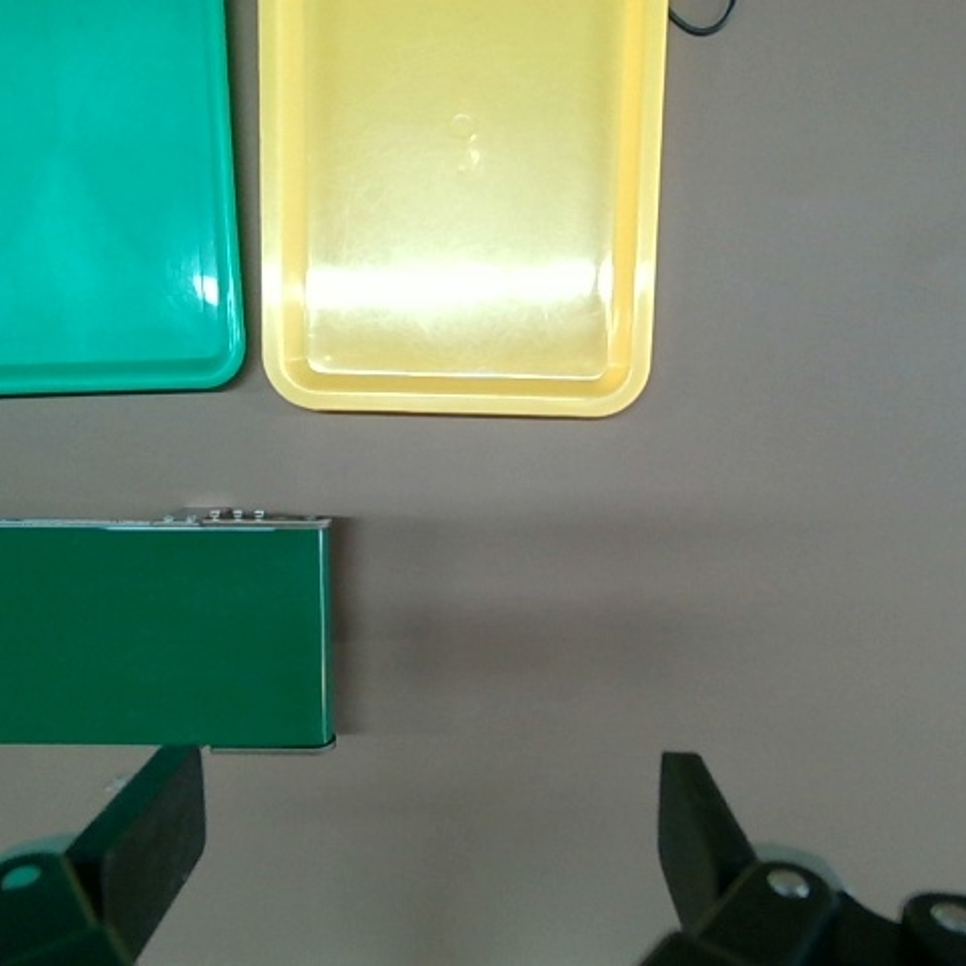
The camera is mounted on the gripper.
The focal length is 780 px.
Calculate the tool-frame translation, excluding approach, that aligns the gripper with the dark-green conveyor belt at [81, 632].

The gripper should go 10.1 in left and 3.0 in down.

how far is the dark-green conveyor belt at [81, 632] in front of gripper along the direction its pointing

13.5 in more.

